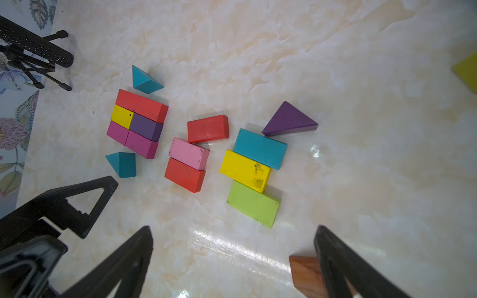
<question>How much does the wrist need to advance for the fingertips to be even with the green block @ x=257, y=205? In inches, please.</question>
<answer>Approx. 3.2 in</answer>
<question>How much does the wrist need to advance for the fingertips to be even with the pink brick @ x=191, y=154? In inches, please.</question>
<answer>Approx. 5.7 in</answer>
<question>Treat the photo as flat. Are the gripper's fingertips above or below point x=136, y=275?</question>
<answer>Above</answer>
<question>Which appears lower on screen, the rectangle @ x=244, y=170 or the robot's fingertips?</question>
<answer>The robot's fingertips</answer>
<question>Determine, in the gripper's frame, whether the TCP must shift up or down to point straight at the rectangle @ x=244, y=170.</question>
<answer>Down</answer>
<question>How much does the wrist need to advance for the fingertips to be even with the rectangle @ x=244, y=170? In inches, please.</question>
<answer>Approx. 4.3 in</answer>
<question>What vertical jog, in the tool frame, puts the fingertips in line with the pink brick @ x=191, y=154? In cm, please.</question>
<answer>Down by 3.3 cm</answer>
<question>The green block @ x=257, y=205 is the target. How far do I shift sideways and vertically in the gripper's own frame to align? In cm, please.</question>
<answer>Right by 2.7 cm; down by 6.1 cm</answer>
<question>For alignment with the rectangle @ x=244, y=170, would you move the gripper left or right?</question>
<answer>Right</answer>
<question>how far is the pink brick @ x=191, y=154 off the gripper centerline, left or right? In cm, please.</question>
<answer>Left by 6.2 cm</answer>
